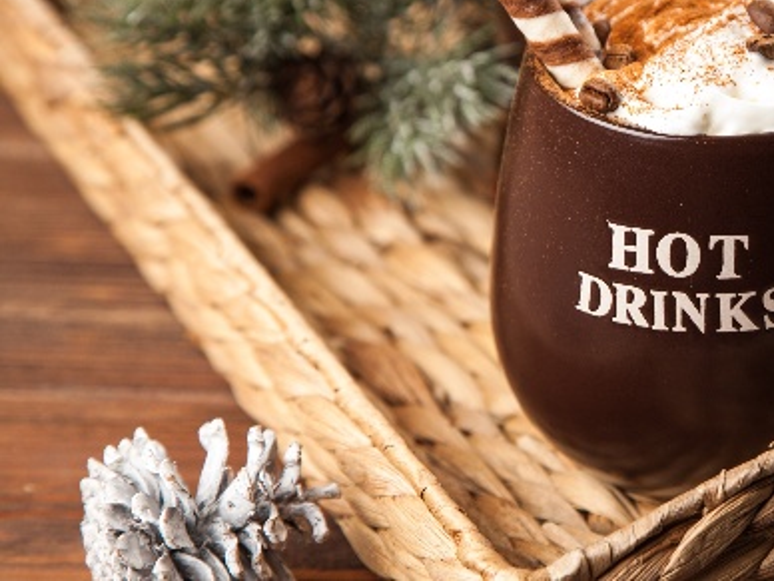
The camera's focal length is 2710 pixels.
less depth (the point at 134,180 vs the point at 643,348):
point at 643,348
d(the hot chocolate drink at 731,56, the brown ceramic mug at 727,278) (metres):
0.049
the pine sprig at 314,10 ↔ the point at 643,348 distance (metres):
0.221
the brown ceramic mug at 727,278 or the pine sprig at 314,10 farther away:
pine sprig
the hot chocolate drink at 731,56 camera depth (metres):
0.595
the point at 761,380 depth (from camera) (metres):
0.597
